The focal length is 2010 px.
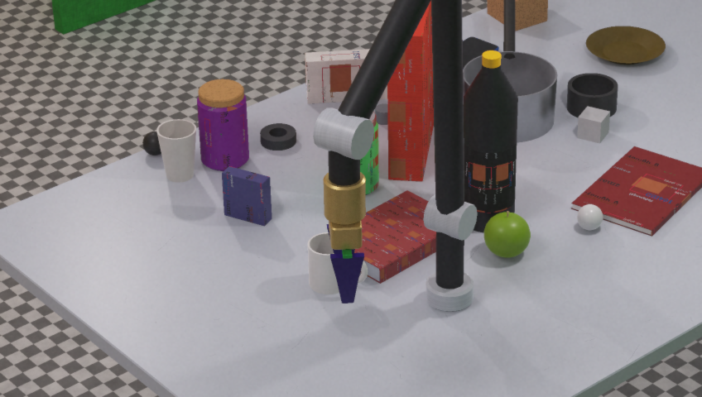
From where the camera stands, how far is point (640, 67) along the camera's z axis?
12.453 ft

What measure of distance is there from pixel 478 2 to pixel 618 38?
1.982 metres

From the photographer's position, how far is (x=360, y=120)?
2.701m

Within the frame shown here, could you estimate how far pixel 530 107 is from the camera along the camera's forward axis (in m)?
3.535

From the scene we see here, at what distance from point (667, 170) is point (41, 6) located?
9.383ft

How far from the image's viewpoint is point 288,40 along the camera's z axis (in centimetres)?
565.6

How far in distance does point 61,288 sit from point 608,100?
106.2cm

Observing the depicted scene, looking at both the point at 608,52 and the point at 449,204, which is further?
the point at 608,52

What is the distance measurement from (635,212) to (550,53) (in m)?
0.594

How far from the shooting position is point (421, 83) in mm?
3359

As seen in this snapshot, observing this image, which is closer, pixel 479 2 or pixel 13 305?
pixel 13 305

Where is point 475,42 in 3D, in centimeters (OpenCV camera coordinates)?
(24.1, -30.1, 387.5)

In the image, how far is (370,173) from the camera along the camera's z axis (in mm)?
3406

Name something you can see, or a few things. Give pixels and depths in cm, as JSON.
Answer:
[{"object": "box", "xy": [411, 107], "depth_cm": 338.7}]

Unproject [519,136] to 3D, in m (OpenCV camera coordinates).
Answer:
(0.299, -0.110, 3.563)

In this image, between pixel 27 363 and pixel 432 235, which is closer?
pixel 432 235

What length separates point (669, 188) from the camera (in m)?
3.410

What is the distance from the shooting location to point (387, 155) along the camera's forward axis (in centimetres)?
353.9
